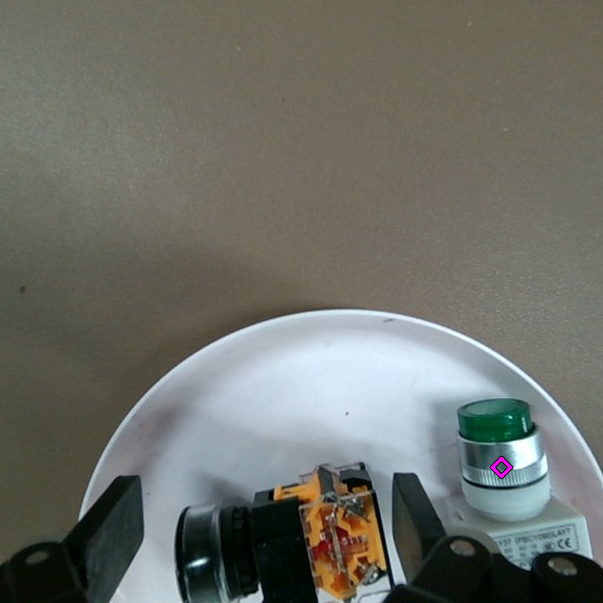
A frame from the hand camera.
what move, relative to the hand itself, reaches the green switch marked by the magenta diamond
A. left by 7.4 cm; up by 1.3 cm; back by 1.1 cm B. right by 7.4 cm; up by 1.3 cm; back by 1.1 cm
B. right by 7.4 cm; up by 1.3 cm; back by 1.1 cm
